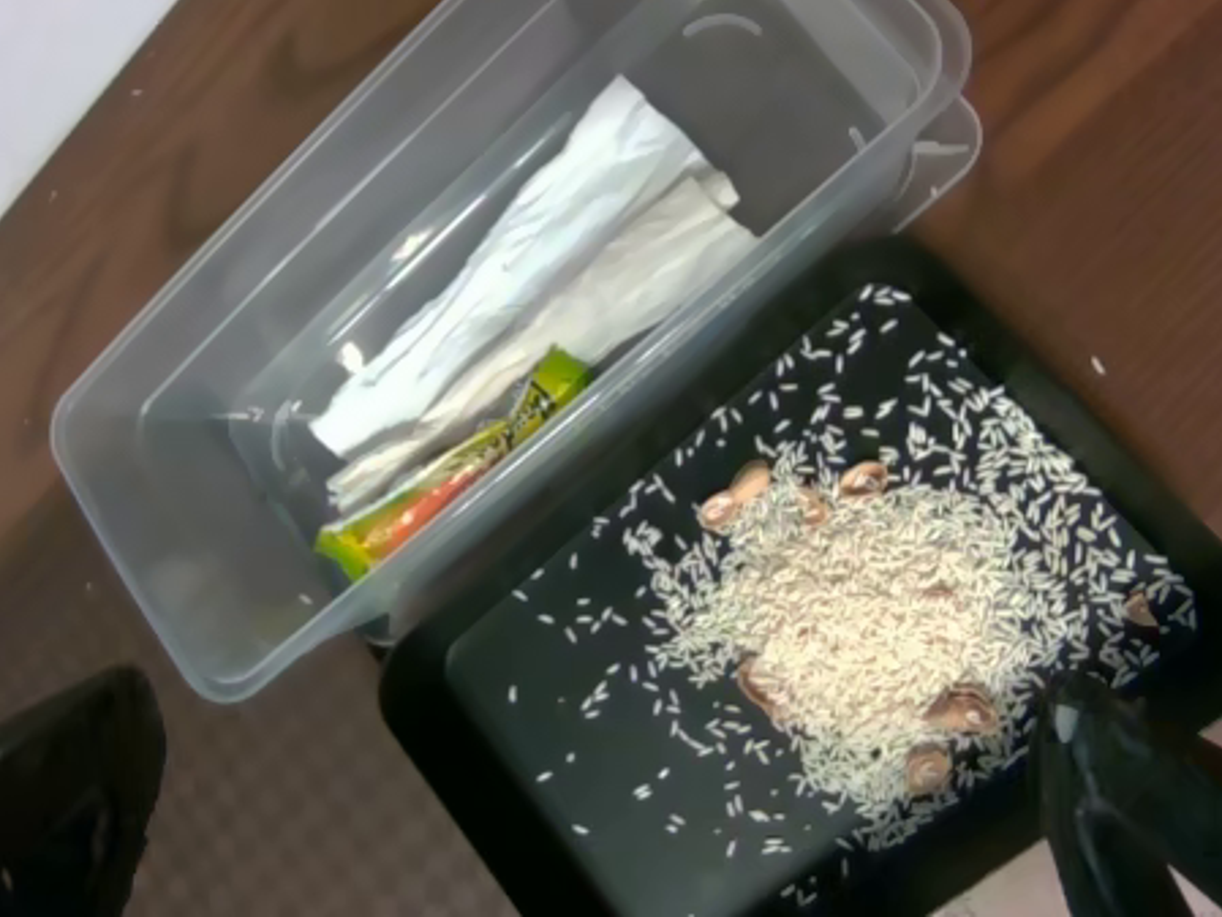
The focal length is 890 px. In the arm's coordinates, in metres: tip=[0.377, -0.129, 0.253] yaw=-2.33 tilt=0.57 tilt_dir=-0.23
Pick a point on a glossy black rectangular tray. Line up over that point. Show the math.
Glossy black rectangular tray: at (597, 850)
Spot straight below the gripper: (795, 552)
Offset right in the image ≈ -0.080 m
Offset up in the image ≈ -0.123 m
Image right, in the arm's axes = (cos(yaw), sin(yaw)) = (cos(-2.33), sin(-2.33)) = (-0.688, -0.725)
Image up, in the arm's axes = (-sin(yaw), cos(yaw)) = (0.725, -0.688)
Move = offset right · image right + offset up · image up = -0.080 · (-0.688, -0.725) + (-0.123) · (0.725, -0.688) = (-0.034, 0.143) m
Target = tip + move = (0.377, -0.129) + (-0.034, 0.143) = (0.343, 0.014) m
Distance to move = √((-0.034)² + 0.143²) = 0.147 m
Lined up before the move (within 0.02 m)? 0.147 ≥ 0.02, so no
